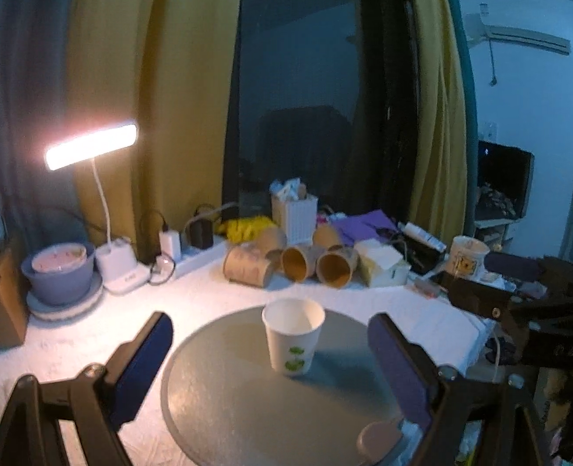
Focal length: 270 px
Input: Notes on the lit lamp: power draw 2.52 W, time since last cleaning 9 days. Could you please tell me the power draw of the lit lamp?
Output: 2.52 W
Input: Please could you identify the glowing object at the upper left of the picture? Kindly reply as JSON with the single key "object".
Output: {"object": "desk lamp"}
Input: depth from camera for the white paper cup located at x=293, y=337
Output: 10.6 in
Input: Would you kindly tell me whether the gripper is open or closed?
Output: It is open.
Input: The round grey mat located at x=226, y=422 to the white paper cup located at x=293, y=337, how far?
Output: 4.8 in
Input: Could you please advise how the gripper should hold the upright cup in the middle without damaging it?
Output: Grip its sides gently.
Input: What's the distance from my viewpoint to the round grey mat located at x=226, y=422?
Output: 9.1 in
